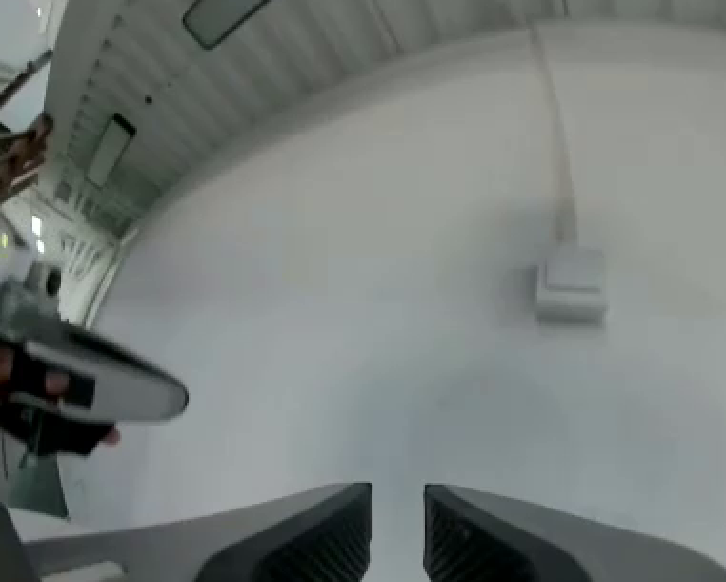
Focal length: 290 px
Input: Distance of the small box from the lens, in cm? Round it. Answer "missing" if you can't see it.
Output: around 28 cm
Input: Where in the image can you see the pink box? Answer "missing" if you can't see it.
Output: missing
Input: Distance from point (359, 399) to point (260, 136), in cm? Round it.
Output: around 148 cm
